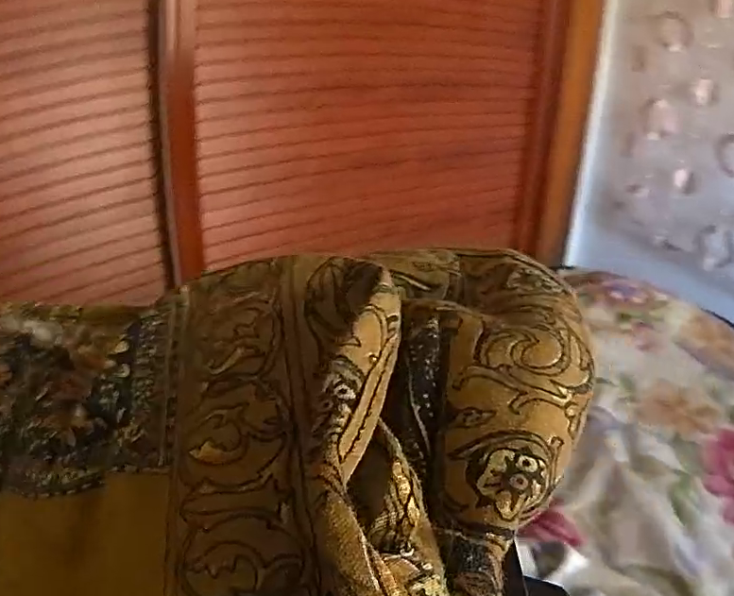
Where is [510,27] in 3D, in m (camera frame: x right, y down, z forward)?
(0.231, -0.476, 0.914)

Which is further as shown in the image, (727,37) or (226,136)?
(727,37)

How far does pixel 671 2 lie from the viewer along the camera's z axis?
1.526 metres

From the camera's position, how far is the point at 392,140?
88.0cm

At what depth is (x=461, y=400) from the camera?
0.101 metres

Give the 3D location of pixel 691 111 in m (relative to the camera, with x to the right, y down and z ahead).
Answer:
(1.001, -0.632, 1.587)

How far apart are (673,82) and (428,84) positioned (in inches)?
47.36

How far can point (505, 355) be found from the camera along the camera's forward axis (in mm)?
104

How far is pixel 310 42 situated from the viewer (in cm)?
73.3

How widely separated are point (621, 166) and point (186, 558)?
80.75 inches

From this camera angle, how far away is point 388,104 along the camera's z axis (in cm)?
84.9

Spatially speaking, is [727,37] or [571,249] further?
[571,249]

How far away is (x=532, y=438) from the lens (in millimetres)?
93

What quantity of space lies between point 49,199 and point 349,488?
702mm

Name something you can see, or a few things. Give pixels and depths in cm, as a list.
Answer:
- mustard-gold cloth [232,475]: 12.2 cm

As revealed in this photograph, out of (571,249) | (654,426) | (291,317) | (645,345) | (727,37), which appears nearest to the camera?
(291,317)

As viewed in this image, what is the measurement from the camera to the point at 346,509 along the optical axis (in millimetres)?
82

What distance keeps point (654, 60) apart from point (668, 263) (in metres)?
0.701
